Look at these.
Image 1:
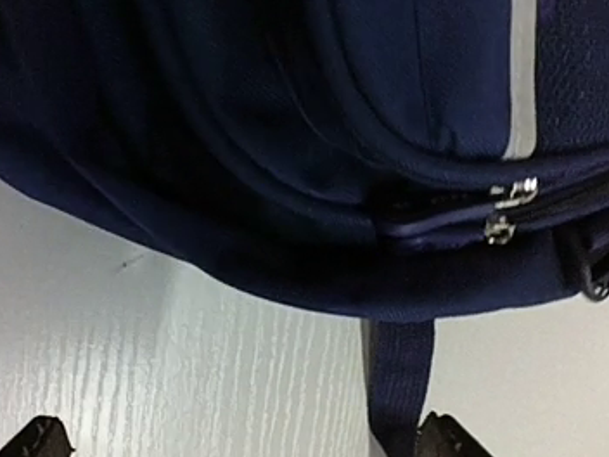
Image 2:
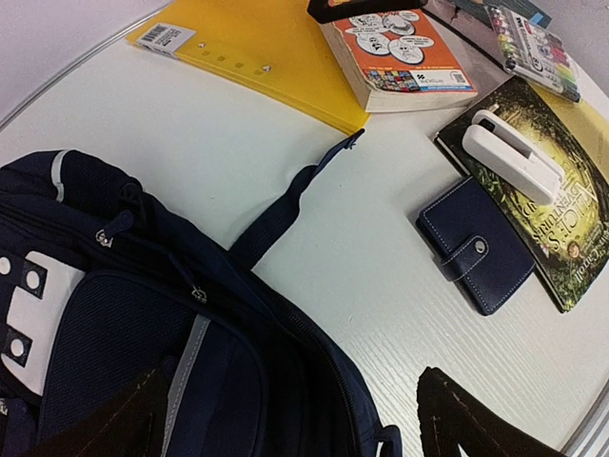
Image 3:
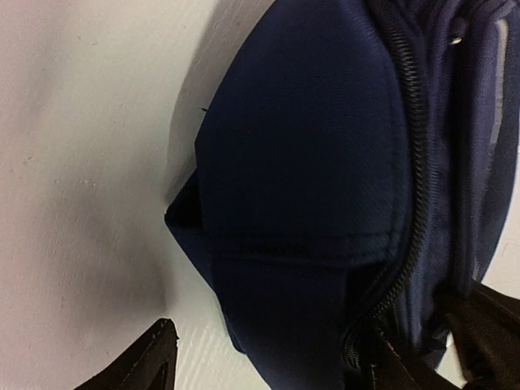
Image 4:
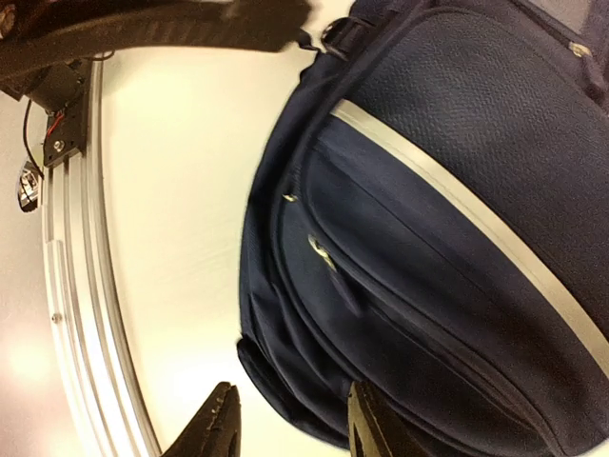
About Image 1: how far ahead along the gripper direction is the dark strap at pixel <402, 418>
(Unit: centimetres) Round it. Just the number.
8
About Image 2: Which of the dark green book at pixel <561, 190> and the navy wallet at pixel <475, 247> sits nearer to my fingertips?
navy wallet
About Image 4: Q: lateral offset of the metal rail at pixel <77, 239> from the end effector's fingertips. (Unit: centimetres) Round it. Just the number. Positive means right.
-23
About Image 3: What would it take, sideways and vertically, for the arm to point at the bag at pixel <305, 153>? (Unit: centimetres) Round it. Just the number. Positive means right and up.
[+1, +6]
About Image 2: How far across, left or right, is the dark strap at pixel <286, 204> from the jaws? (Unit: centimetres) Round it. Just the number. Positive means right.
-1
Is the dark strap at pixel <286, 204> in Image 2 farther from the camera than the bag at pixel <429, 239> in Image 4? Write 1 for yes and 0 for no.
1
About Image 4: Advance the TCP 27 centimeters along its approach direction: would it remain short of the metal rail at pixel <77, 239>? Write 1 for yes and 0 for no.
0
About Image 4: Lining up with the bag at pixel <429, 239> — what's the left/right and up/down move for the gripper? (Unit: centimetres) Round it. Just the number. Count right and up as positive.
[+5, +3]
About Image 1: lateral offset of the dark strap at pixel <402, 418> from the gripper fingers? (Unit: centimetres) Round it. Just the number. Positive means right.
+6
